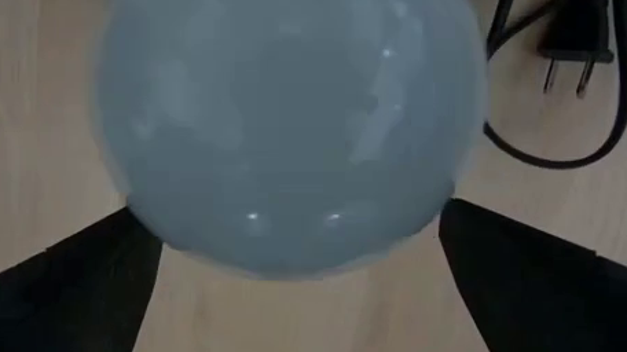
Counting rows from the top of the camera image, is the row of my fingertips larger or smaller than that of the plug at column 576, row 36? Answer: larger
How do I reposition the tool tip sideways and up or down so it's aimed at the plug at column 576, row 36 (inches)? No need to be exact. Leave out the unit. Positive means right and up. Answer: [+5, +1]
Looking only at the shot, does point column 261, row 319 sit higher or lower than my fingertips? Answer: lower
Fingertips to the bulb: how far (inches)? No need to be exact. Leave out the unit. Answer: 2
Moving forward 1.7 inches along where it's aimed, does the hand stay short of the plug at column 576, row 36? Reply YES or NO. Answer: YES
